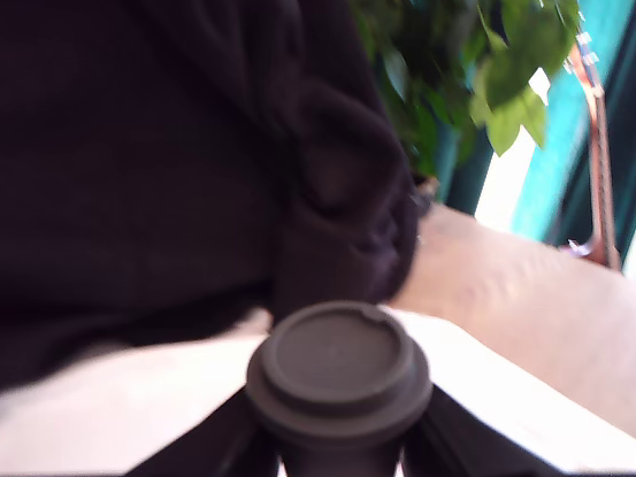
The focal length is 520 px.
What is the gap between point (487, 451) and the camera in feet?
0.27

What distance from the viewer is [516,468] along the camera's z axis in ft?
0.25

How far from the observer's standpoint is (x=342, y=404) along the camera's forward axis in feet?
0.26

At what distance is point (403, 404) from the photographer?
3.35 inches

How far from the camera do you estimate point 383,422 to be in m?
0.08

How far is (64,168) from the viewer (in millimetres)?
219

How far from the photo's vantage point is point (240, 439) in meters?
0.09

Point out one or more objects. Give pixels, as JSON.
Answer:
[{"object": "grey coffee capsule", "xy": [337, 408]}]
